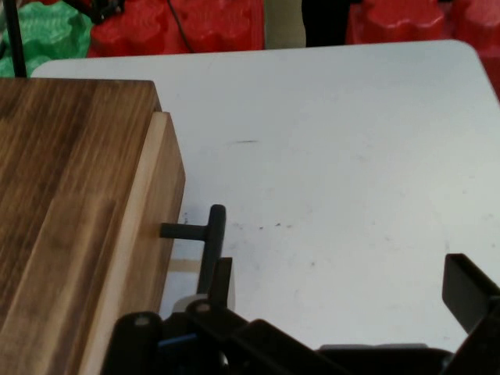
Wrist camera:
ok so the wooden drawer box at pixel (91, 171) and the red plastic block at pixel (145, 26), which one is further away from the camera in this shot Farther: the red plastic block
